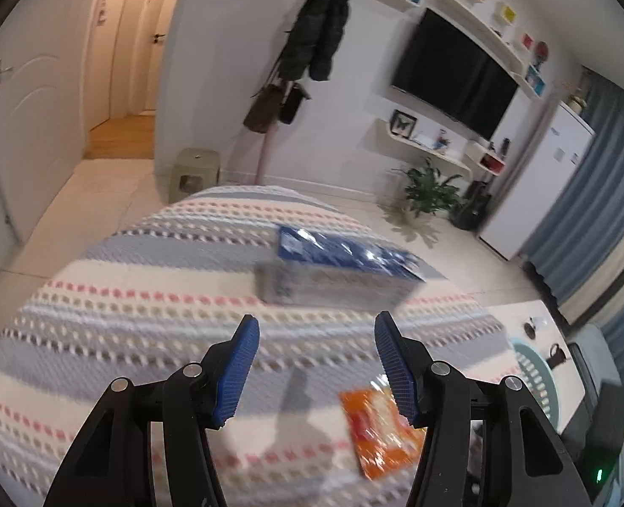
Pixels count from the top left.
Prompt: Tell me: the coat rack at (313, 37) or the wall-mounted television at (453, 80), which is nearer the camera? Tell me briefly.
Response: It's the coat rack.

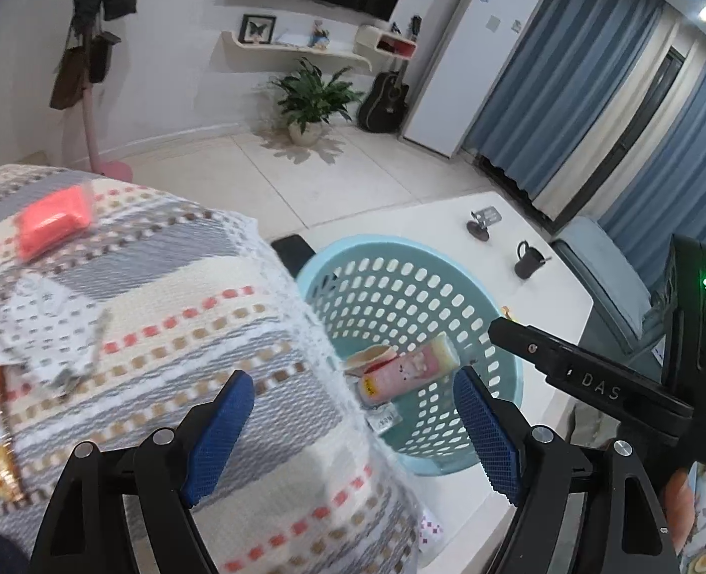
Prompt: Tell me: the patterned knit blanket at (153, 322) or the spot at pixel (432, 439), which is nearer the camera? Tell me briefly.
Response: It's the patterned knit blanket at (153, 322).

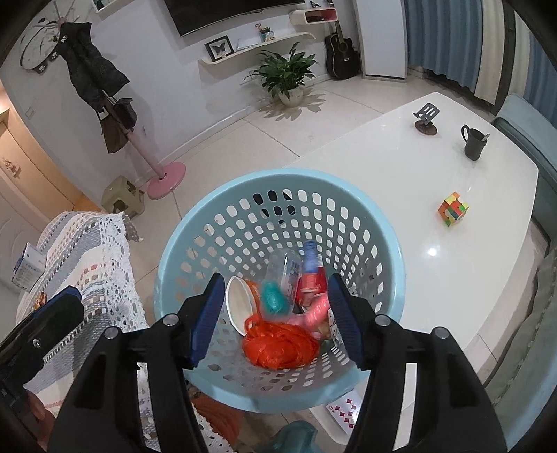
Prompt: Tell me: the spot at pixel (288, 230) or the orange plastic bag at (280, 343), which is nearer the camera? Tell me briefly.
Response: It's the orange plastic bag at (280, 343).

